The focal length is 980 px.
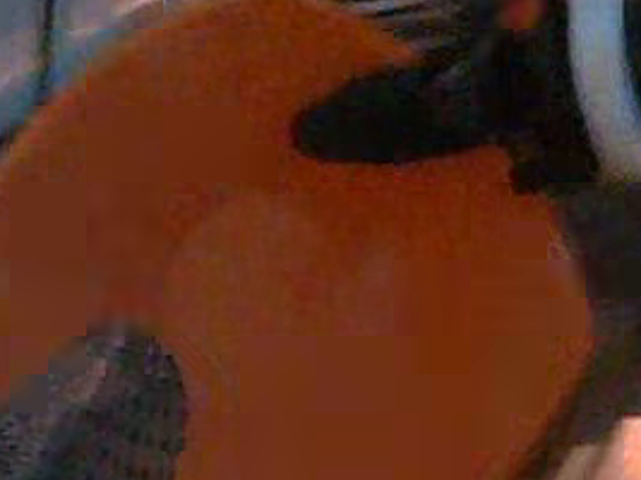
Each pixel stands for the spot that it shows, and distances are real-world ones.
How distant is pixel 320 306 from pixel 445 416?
0.188 ft

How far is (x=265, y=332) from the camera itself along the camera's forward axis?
336 mm

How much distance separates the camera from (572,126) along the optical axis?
0.879 feet

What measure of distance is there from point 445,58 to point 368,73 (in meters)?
0.033

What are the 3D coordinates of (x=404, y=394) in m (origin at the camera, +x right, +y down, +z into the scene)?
(0.028, 0.052, 0.317)

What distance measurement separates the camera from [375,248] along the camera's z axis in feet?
1.080

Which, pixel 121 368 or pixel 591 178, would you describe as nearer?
pixel 121 368

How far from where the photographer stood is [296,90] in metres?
0.326

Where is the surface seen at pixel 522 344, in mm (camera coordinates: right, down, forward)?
(66, 35, 311)

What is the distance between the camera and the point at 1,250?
30.7 cm

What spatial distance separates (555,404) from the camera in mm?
298

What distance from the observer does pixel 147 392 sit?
91 mm

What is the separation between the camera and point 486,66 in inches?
10.80

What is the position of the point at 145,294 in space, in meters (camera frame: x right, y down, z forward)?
(-0.059, 0.020, 0.339)

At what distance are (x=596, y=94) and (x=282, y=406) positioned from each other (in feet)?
0.487

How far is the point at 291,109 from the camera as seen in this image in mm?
331

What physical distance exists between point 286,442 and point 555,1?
0.166 m

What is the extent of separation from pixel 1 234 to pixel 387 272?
12.3 cm

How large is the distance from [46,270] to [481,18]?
6.18 inches
